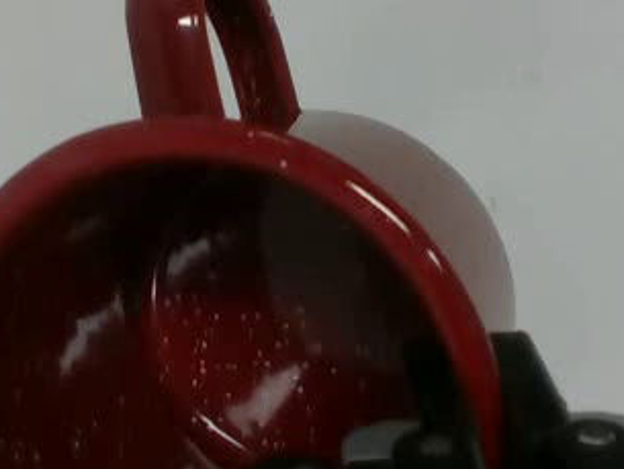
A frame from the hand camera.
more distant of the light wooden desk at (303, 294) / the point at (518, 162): Not found.
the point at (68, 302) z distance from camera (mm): 223
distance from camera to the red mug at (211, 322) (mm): 245
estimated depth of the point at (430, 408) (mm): 164
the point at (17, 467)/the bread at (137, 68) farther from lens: Not in view.
